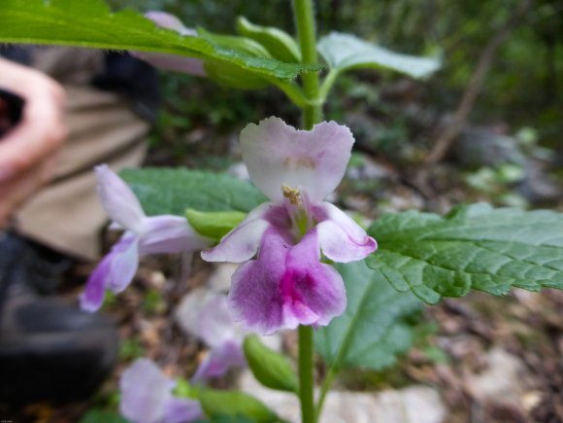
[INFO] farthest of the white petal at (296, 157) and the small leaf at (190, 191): the small leaf
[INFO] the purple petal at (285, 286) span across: 19 mm
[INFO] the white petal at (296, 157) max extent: 20 mm
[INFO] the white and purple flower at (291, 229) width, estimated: 31 mm
